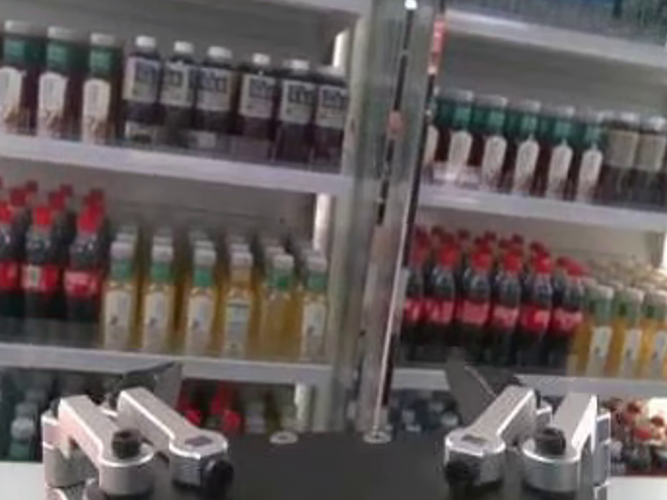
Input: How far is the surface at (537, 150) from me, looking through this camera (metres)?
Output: About 1.32 meters.
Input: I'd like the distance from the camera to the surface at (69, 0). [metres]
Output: About 1.30 meters.
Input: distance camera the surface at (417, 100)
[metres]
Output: About 1.07 meters.
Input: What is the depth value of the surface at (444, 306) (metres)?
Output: About 1.29 meters.
